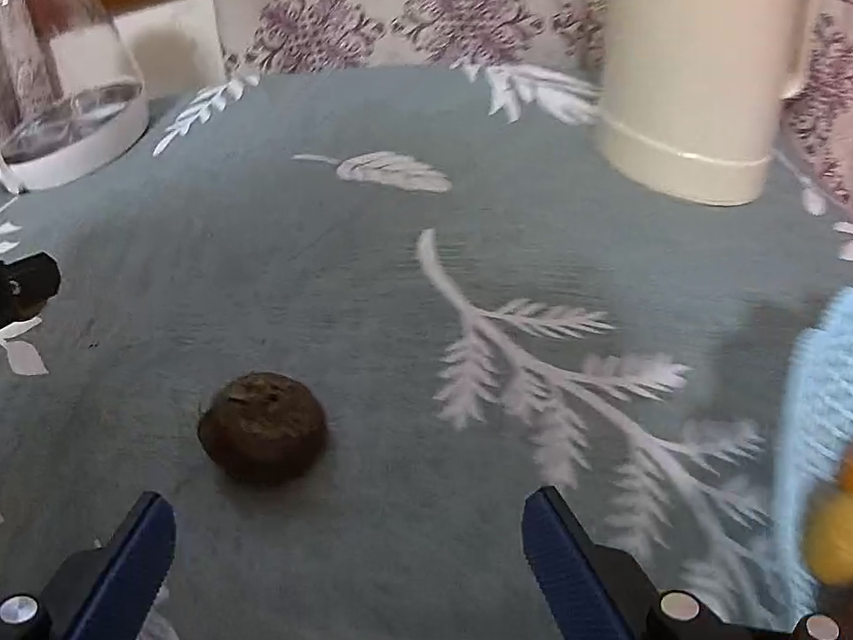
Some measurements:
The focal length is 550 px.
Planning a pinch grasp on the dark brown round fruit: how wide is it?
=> Approx. 1.5 inches.
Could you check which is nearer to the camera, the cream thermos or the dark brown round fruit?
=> The dark brown round fruit.
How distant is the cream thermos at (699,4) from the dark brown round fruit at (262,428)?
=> Approx. 11.6 inches.
